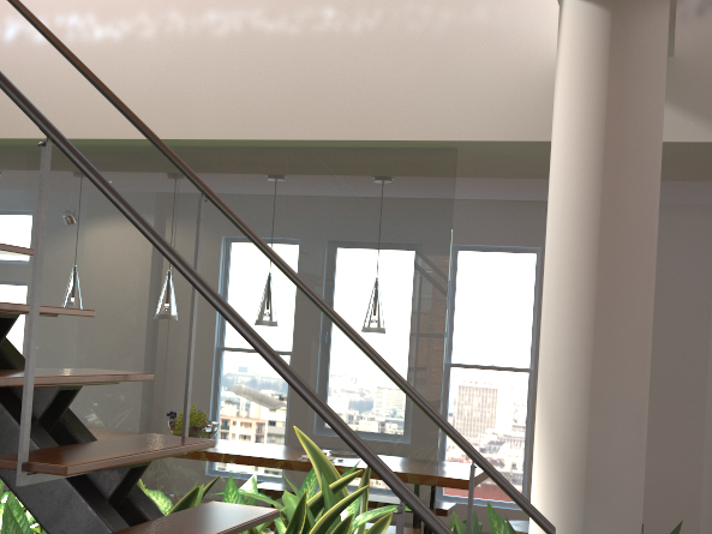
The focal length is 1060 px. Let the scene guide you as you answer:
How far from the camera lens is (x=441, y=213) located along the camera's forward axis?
4.25 metres

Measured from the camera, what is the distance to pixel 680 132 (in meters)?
3.88

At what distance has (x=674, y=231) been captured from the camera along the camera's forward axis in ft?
27.3

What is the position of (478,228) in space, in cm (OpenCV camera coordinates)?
(101, -32, 886)

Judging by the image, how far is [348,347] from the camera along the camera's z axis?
14.1 feet

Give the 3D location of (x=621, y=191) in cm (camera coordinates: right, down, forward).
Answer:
(77, -22, 312)

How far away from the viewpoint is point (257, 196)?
4463mm

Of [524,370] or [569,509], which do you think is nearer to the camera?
[569,509]

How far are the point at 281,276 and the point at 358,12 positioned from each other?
111 cm

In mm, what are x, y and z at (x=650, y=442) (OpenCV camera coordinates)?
(2253, 1347, 8233)

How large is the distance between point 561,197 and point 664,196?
391 cm

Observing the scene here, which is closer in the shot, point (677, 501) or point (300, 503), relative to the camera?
point (300, 503)

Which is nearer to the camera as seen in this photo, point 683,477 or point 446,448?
point 683,477

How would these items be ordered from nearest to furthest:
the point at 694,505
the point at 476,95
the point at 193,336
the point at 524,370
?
the point at 193,336 < the point at 476,95 < the point at 694,505 < the point at 524,370

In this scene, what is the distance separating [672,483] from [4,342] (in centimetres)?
652

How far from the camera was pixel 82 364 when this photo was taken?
4620mm

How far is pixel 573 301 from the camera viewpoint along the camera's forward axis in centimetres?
313

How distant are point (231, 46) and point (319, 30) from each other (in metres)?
0.38

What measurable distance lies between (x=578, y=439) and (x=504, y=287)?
583 cm

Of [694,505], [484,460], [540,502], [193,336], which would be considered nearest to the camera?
[484,460]

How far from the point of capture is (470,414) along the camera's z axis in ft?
29.0

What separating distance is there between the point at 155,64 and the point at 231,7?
400 mm

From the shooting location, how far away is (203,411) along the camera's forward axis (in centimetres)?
445
